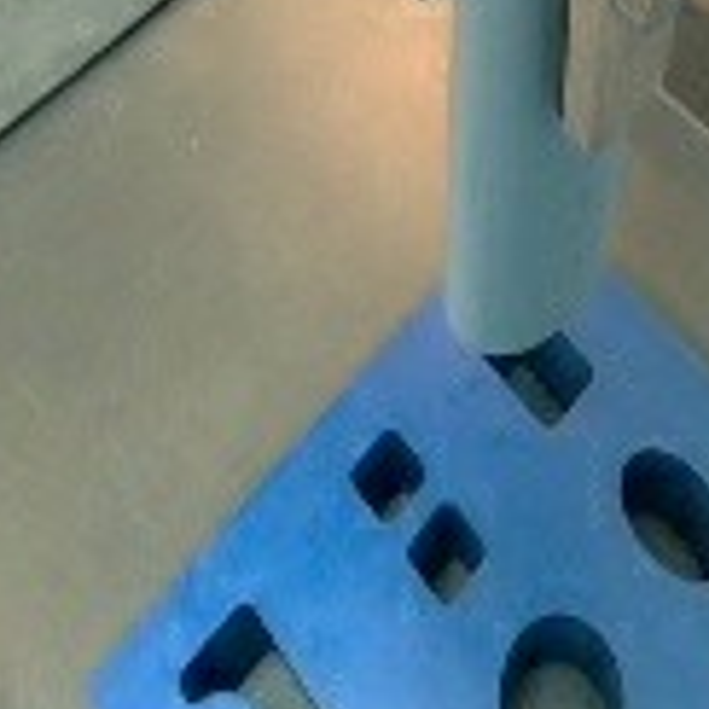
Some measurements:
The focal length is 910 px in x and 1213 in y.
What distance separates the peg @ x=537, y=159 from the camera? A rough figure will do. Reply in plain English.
The camera is 0.15 m from the peg @ x=537, y=159.
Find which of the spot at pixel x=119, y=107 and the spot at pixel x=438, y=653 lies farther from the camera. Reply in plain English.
My answer is the spot at pixel x=119, y=107.
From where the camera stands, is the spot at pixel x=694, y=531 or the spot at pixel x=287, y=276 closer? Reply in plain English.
the spot at pixel x=694, y=531
